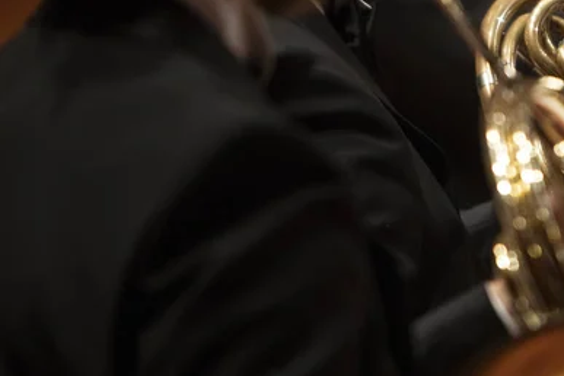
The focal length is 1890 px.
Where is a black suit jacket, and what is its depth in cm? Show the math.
Position in the image: (392, 197)
Endpoints: (302, 19), (477, 354)
Span in the image = √((477 - 302)² + (354 - 19)²) = 378 px
True span ≈ 40.0 cm
Distance = focal length · true span / span in the image = 1890 · 40.0 / 378 = 200.0 cm
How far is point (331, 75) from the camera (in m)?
1.993
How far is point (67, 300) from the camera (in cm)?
156.5
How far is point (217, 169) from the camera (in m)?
1.563
